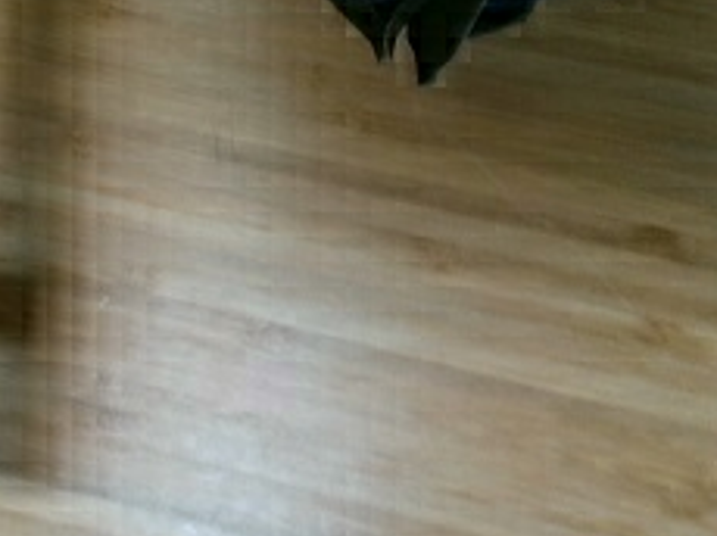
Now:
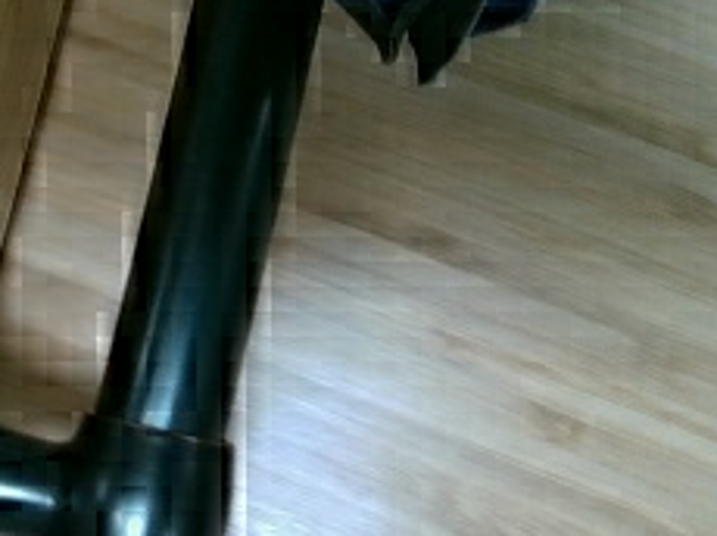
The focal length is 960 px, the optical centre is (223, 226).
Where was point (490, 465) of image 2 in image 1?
out of view
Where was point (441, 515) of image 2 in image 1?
out of view
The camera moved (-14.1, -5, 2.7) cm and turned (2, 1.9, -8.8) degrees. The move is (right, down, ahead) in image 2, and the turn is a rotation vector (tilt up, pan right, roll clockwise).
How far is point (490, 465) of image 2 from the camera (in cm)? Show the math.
In image 1: out of view, so can't triangulate
Depth ≈ 21.5 cm
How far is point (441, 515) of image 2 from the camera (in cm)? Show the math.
In image 1: out of view, so can't triangulate
Depth ≈ 21.4 cm
